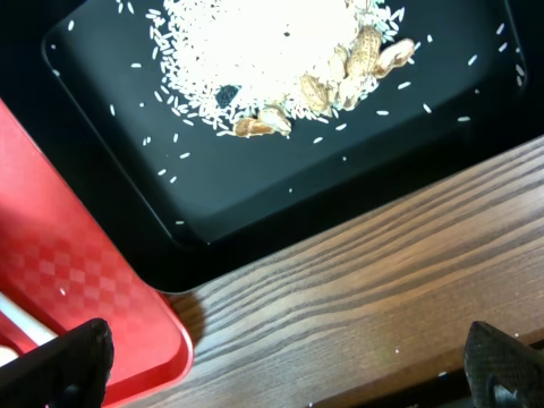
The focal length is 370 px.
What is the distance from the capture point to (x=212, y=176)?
0.245 metres

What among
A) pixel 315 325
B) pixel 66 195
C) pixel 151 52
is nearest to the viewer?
pixel 151 52

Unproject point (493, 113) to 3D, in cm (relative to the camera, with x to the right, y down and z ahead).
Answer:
(12.9, -5.2, 20.7)

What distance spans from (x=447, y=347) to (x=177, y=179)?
9.41 inches

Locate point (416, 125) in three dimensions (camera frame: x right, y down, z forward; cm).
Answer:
(8.6, -4.7, 21.5)

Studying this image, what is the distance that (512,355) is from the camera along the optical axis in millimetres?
73

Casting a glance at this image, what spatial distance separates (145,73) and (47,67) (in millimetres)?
62

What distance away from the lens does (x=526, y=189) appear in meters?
0.225

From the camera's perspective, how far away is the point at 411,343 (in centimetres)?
28.2

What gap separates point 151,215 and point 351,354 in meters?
0.189

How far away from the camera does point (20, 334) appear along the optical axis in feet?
1.067

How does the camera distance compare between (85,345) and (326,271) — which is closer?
(85,345)

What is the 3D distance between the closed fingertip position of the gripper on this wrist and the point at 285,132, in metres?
0.153

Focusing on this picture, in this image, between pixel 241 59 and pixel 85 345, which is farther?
pixel 241 59

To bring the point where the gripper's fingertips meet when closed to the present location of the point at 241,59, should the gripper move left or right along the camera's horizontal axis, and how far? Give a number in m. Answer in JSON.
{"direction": "left", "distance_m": 0.021}

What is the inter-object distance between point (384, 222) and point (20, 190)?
0.258 metres

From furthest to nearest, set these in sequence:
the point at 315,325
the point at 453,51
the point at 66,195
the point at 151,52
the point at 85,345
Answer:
1. the point at 315,325
2. the point at 66,195
3. the point at 151,52
4. the point at 453,51
5. the point at 85,345

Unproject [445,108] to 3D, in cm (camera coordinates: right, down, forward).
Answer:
(10.2, -5.6, 20.9)

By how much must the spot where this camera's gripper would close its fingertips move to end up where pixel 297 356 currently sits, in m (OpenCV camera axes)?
(0.017, 0.090, 0.205)

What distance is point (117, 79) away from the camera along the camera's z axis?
22.9 centimetres

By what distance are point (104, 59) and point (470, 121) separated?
0.729 ft

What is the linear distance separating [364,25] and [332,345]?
0.755 feet

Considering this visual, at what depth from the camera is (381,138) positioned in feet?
0.725

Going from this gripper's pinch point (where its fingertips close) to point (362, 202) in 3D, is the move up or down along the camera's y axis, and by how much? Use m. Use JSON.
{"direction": "up", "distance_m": 0.036}

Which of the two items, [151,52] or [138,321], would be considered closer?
[151,52]

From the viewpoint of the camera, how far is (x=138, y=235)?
0.247 metres

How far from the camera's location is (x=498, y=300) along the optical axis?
258 millimetres
